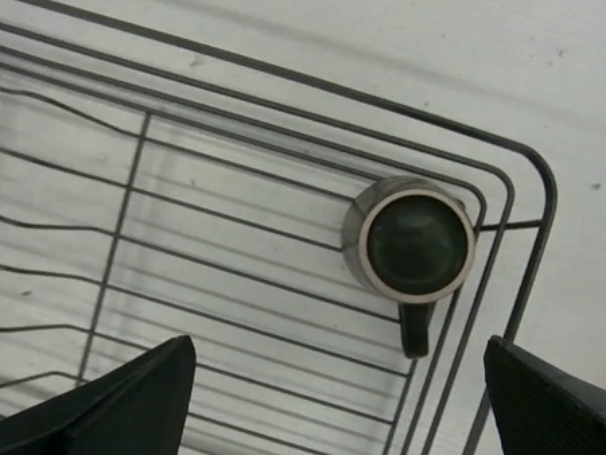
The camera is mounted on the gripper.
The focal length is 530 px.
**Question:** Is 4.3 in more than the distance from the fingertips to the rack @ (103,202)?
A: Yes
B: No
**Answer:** B

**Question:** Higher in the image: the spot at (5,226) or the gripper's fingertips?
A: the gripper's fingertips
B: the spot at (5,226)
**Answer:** B

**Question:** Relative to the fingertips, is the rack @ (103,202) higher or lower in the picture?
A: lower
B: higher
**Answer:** B

